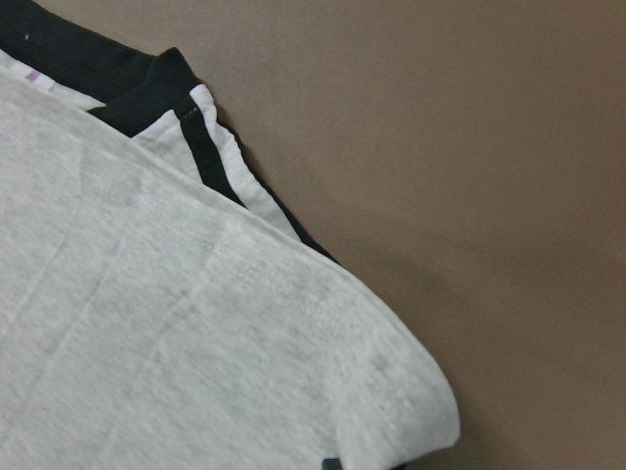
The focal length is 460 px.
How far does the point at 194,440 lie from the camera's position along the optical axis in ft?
0.598

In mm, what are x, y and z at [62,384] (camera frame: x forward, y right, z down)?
(197, -106, 63)

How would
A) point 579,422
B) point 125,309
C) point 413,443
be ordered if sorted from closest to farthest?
point 413,443
point 579,422
point 125,309

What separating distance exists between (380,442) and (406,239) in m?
0.078

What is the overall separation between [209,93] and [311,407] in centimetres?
14.1

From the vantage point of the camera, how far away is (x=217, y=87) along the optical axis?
0.211 m

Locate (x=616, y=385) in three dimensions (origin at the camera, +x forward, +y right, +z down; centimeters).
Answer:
(17.0, 11.2, 5.6)

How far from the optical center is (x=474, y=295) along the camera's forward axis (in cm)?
18.2

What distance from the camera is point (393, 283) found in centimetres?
18.8

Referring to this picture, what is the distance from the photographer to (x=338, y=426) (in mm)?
162

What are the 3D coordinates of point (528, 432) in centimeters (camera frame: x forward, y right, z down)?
(17.4, 8.1, 7.4)

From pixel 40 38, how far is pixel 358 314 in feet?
0.686

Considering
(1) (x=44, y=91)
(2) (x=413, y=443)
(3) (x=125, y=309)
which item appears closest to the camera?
(2) (x=413, y=443)

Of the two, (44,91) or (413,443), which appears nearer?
(413,443)

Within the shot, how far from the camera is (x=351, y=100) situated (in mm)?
199

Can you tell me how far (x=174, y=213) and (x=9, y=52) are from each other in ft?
0.427

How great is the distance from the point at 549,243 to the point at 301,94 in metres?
0.119

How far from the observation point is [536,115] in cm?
18.5

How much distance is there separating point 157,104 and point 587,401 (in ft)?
0.707

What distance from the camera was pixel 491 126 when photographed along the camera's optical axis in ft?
0.615

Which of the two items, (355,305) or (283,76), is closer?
(355,305)

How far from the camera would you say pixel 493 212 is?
184 mm

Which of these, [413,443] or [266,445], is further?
[266,445]
